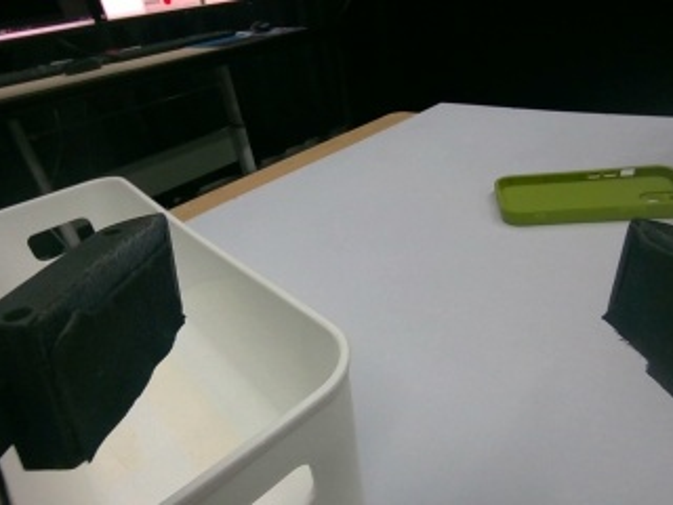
what depth is pixel x=209, y=255 at
=> 221 mm
How far away does the green phone case sit from the point where this was shot?
=> 383 mm
How far away from the viewer does the white bin at x=261, y=348 sit?
=> 207 mm
Which is further off, pixel x=165, y=468 or pixel x=259, y=66?
=> pixel x=259, y=66
